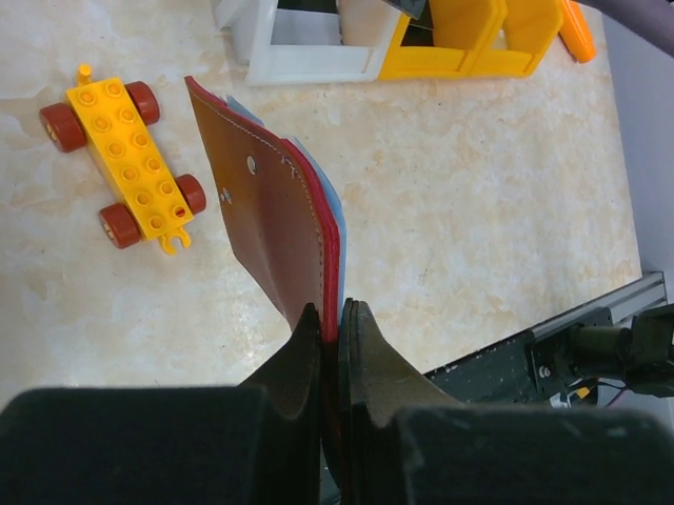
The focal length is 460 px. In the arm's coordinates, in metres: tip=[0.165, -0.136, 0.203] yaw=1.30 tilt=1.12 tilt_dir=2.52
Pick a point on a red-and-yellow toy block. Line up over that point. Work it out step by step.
Red-and-yellow toy block: at (107, 110)
Going straight down, the gripper lands at: (177, 312)
Gap right in the picture: about -0.055 m
Gap up in the picture: about 0.116 m
Picture right, in the arm's axes = (cos(yaw), sin(yaw)) = (cos(1.30), sin(1.30)) = (0.267, 0.964)
Picture up, in the arm's axes = (-sin(yaw), cos(yaw)) = (-0.964, 0.267)
Move = gap right * picture right + gap up * picture up = -0.055 * (0.267, 0.964) + 0.116 * (-0.964, 0.267) = (-0.127, -0.022) m
Target = tip + move = (0.165, -0.136) + (-0.127, -0.022) = (0.038, -0.158) m
Length of the move = sqrt((-0.127)^2 + (-0.022)^2) = 0.129 m
Lined up before the move (within 0.02 m)? 0.129 >= 0.02, so no
